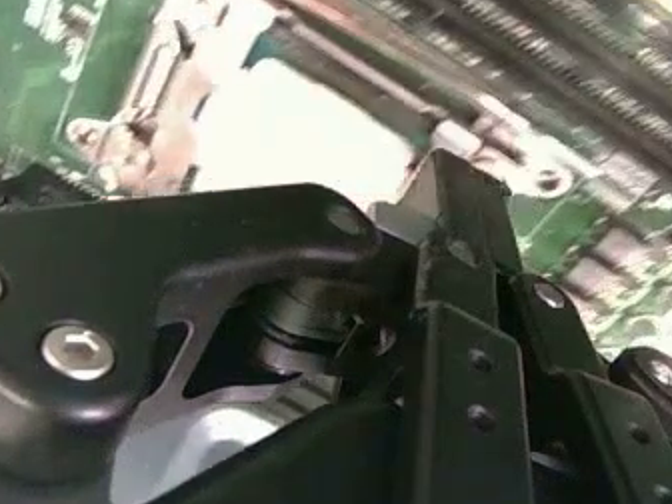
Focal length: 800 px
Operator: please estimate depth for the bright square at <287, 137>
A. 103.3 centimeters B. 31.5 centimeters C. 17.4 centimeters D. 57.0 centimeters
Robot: C. 17.4 centimeters
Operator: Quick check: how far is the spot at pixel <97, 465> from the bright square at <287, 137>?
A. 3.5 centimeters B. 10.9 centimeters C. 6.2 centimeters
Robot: B. 10.9 centimeters
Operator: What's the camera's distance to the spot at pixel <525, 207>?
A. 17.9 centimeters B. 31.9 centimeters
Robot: A. 17.9 centimeters
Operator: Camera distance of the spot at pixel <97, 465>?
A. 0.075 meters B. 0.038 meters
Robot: A. 0.075 meters
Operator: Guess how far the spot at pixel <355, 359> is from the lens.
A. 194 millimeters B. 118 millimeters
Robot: B. 118 millimeters
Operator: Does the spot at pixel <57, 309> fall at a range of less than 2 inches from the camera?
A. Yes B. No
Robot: B. No
